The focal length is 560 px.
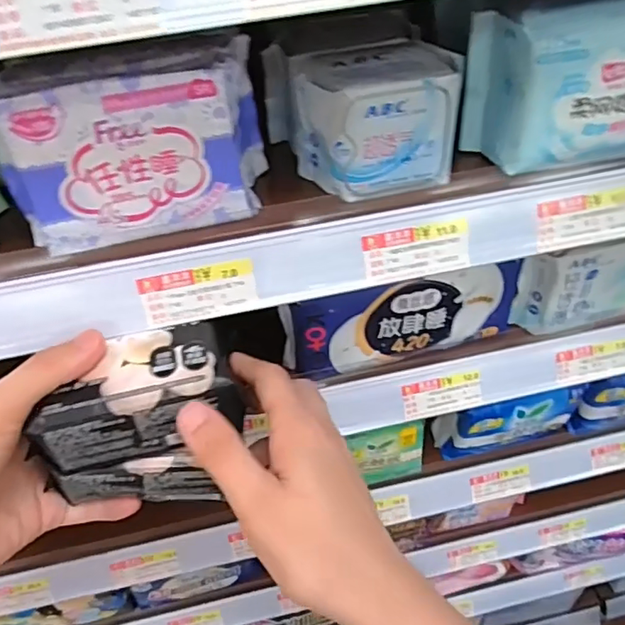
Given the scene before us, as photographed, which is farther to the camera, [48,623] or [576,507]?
[576,507]

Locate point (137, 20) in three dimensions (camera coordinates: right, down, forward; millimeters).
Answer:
(-67, -112, 214)

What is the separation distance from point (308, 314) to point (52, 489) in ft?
0.619

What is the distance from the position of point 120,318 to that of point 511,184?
0.788ft

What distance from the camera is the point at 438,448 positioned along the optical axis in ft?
1.891

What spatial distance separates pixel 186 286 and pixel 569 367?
1.038ft

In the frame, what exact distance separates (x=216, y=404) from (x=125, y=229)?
0.109 metres

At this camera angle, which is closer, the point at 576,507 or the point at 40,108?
the point at 40,108

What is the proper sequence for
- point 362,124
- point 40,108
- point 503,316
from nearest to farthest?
point 40,108, point 362,124, point 503,316

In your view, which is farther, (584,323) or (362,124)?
(584,323)

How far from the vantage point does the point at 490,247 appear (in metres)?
0.343

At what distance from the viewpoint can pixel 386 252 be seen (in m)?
0.328

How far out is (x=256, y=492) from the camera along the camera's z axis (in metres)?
0.258

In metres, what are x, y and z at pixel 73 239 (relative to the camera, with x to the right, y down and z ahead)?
(-0.131, -0.040, 0.304)

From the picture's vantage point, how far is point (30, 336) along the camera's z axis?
0.308 m

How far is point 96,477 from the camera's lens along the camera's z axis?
31.0 cm

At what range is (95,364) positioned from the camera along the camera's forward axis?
294 millimetres

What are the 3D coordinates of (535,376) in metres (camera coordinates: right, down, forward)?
(0.179, 0.051, 0.454)

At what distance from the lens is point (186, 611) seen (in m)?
0.662

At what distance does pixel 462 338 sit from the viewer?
43.2 centimetres

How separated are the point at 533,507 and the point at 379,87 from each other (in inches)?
23.56

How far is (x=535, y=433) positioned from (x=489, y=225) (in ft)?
1.013

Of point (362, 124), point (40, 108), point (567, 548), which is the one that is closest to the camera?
point (40, 108)
